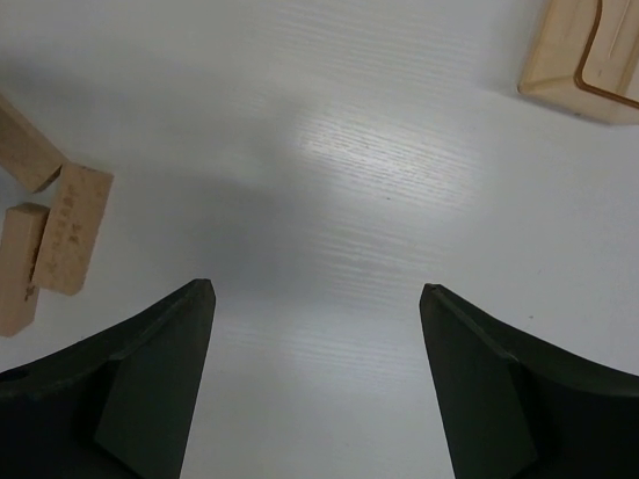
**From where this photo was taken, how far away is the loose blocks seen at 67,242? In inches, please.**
about 10.1in

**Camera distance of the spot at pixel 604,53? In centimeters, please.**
about 27.8cm

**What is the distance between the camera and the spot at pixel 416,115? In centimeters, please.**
about 27.7cm

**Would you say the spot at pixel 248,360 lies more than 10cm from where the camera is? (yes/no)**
yes

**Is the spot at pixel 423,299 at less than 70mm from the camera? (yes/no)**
no

